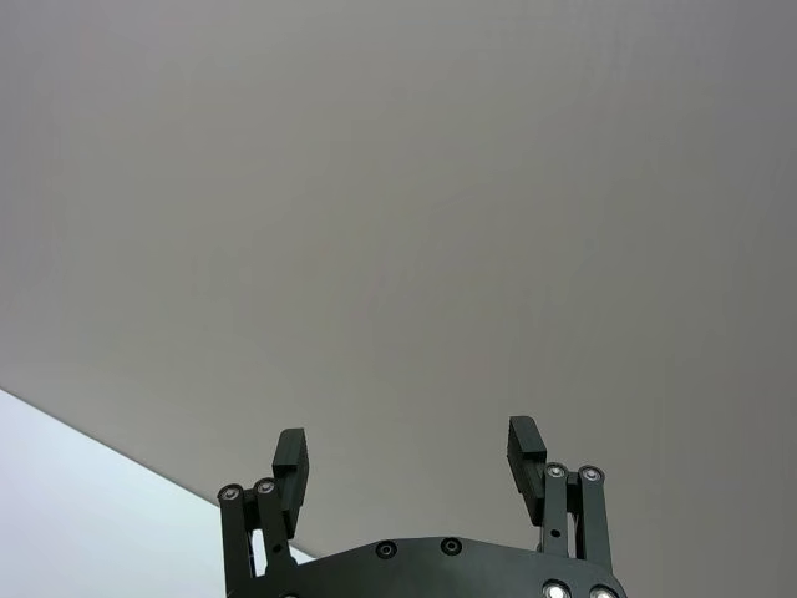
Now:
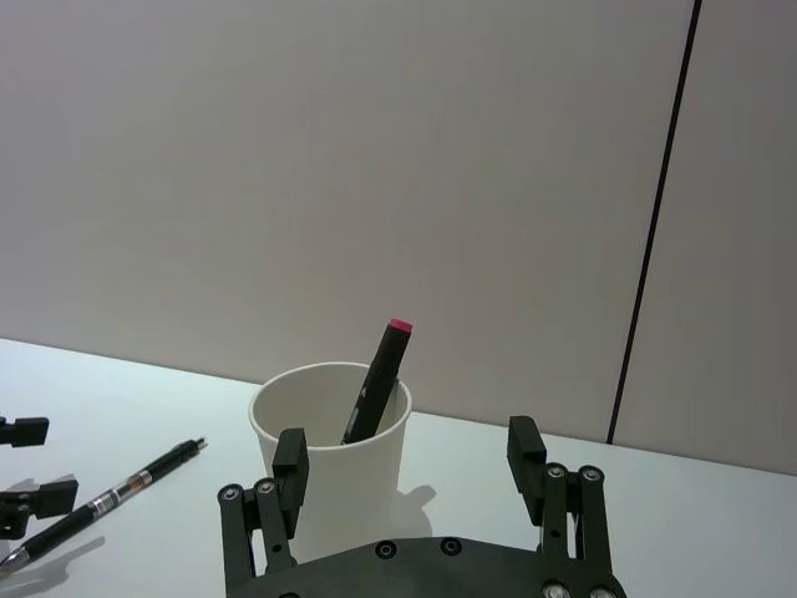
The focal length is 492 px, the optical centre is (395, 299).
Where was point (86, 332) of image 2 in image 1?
[103, 411]
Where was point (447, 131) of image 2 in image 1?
[637, 277]
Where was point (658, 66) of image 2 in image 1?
out of view
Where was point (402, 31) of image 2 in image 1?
[599, 133]
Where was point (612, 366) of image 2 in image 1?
out of view
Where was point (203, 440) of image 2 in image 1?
out of view
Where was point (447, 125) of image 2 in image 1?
[639, 269]
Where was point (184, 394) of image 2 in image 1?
[189, 534]
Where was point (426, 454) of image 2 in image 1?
out of view
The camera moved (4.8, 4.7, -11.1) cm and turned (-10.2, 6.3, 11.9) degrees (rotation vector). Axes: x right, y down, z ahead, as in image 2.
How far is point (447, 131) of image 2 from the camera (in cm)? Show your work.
Match in image 1: (637, 277)
Lens distortion: small
Without the rotation = (637, 277) rotated by (10.2, -6.3, -11.9) degrees = (561, 147)
Disparity in x = 561 - 447 = 114 px
Pixels from centre = 561 - 395 = 166 px
Depth = (focal length * move right - pixels from centre * move ahead) / disparity = (492 * 4.8 - 166 * (-11.1)) / 114 = (2361.6 - (-1842.6)) / 114 = 4204.2 / 114 = 36.9 cm
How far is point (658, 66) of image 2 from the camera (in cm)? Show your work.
Match in image 1: out of view, so can't triangulate
Depth by eye ≈ 31.2 cm
